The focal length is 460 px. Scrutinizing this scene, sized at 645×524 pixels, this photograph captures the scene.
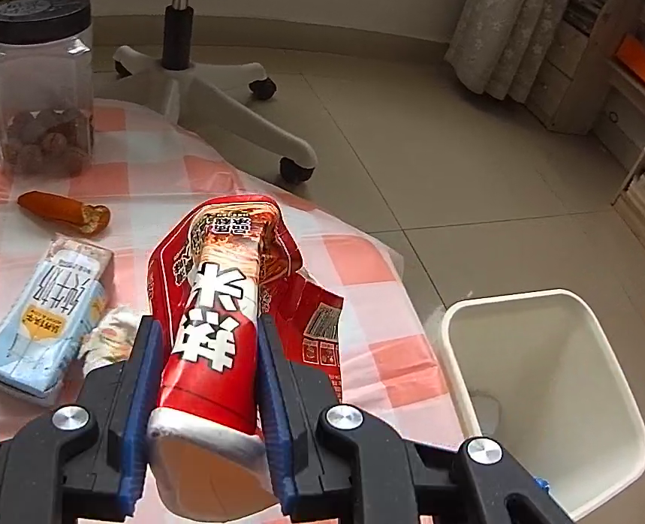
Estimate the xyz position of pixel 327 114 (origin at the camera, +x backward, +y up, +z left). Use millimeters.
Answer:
(-1092, 356, -21)

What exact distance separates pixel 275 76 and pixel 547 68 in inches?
38.64

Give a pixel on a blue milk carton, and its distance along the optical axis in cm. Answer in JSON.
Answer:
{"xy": [49, 322], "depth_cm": 25.4}

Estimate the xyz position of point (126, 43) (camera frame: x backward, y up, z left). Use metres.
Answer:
(-1.102, 0.612, 0.525)

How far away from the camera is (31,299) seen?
0.838ft

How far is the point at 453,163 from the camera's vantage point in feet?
3.650

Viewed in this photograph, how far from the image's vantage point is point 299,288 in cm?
16.3

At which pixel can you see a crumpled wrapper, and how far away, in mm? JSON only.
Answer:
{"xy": [109, 337], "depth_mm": 264}

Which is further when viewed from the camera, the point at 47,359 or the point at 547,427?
the point at 547,427

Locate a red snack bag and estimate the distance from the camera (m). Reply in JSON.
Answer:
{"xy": [218, 314], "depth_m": 0.103}

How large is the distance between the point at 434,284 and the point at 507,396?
0.288m

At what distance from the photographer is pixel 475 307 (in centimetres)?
41.9

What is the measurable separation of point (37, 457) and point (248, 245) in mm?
81

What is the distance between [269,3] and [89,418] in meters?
1.361

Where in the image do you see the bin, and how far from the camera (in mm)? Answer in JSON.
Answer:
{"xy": [518, 314], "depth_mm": 456}

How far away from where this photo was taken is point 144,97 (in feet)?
2.421

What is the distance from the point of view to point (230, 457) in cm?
8.8

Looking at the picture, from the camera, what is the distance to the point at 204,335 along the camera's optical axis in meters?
0.098

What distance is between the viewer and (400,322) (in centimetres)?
38.3

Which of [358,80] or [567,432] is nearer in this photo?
[567,432]

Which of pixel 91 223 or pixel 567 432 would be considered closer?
pixel 91 223
